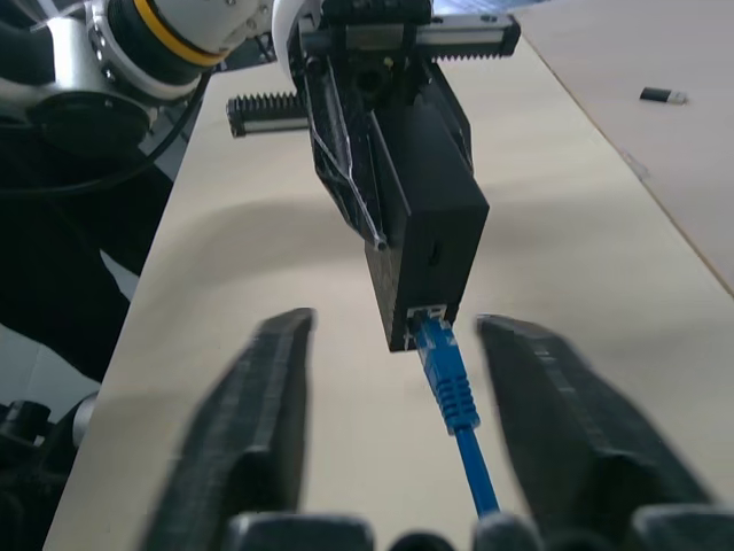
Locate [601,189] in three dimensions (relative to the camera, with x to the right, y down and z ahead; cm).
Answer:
(16.8, -6.0, 31.5)

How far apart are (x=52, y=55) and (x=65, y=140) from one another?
0.046 metres

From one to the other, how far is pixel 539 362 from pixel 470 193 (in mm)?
42

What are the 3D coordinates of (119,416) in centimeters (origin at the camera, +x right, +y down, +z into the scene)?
(-13.8, 8.1, 25.8)

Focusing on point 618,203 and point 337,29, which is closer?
point 337,29

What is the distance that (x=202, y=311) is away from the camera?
30.2 cm

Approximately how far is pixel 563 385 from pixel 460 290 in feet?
0.161

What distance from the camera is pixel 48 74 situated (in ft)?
0.775

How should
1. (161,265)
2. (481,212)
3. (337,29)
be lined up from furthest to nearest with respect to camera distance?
(161,265) → (337,29) → (481,212)

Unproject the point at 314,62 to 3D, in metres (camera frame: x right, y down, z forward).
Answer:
(-0.014, -0.064, 0.136)

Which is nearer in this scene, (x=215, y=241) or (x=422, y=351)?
(x=422, y=351)

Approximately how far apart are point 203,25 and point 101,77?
2.70 inches

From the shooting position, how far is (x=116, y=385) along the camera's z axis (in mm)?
272

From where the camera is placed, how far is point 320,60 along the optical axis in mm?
136

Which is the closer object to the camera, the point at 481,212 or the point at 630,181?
the point at 481,212

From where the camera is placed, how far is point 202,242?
351 mm

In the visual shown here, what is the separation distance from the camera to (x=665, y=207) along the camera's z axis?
0.968 ft

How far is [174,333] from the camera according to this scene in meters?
0.293

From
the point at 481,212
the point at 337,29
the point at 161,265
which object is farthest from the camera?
the point at 161,265

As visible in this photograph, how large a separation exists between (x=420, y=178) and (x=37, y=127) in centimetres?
25.5

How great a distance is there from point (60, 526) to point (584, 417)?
0.857 ft

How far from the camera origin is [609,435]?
6.2 centimetres

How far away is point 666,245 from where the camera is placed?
275 millimetres
